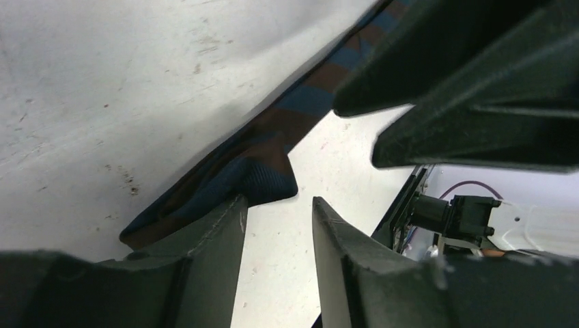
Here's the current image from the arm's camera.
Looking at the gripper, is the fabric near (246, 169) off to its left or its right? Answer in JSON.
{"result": "left"}

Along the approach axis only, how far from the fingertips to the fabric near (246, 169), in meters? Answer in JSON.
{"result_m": 0.010}

